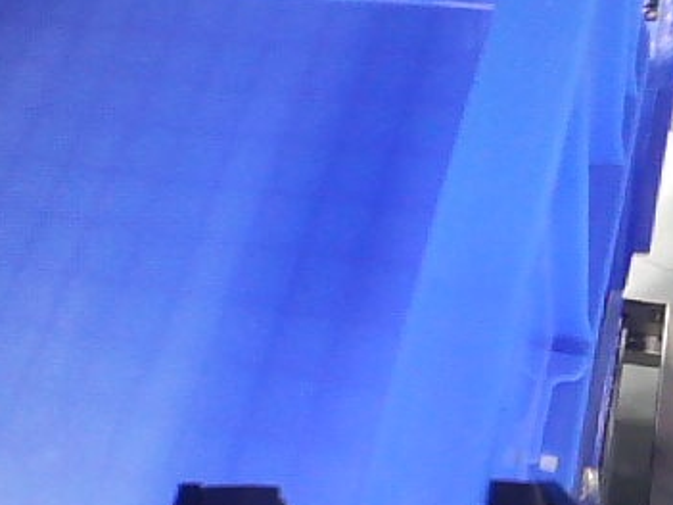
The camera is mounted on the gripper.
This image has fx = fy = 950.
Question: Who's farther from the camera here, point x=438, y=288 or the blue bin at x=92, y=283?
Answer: The blue bin at x=92, y=283, by depth.

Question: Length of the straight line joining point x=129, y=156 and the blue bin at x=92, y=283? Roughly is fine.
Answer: Somewhere around 2 inches.

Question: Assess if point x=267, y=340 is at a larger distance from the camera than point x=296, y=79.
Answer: No

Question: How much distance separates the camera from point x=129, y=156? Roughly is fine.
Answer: Somewhere near 13 inches.

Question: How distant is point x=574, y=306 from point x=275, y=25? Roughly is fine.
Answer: Roughly 6 inches.

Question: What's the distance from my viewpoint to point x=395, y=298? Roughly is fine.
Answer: Roughly 12 inches from the viewpoint.

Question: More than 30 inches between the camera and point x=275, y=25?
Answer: No

